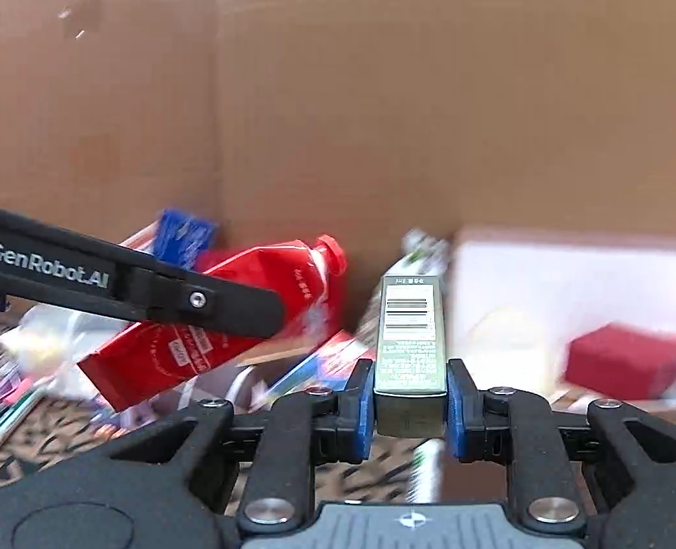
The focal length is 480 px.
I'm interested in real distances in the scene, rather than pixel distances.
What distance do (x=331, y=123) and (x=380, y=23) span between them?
9.8 centimetres

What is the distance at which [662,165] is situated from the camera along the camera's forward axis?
0.345 m

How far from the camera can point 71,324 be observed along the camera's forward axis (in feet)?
1.215

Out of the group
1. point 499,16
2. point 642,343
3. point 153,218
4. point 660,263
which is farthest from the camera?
point 153,218

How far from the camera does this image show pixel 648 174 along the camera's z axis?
1.155 ft

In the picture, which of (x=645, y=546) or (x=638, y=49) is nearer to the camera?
(x=645, y=546)

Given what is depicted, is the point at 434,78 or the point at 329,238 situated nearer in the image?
the point at 434,78

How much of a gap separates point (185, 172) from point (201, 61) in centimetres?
11.1

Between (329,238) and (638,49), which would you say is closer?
(638,49)

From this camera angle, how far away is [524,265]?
40.6 cm

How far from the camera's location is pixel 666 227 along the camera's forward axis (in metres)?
0.364

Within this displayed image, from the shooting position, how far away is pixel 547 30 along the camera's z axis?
0.332 m

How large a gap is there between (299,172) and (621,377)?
0.316 meters

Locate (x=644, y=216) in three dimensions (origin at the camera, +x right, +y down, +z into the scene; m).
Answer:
(0.271, -0.050, 0.366)

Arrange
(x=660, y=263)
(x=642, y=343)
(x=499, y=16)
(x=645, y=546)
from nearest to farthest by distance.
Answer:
(x=645, y=546)
(x=642, y=343)
(x=499, y=16)
(x=660, y=263)

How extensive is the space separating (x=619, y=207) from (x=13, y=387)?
2.002ft

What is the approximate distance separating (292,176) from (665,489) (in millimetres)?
413

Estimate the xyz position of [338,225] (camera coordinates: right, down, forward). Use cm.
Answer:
(0.0, -4.4, 44.2)

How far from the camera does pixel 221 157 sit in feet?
1.478

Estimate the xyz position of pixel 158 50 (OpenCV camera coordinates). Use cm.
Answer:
(-18.8, -21.9, 42.6)

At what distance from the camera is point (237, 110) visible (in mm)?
429

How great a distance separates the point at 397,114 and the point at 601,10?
19.9 centimetres

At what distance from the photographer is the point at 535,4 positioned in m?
0.327
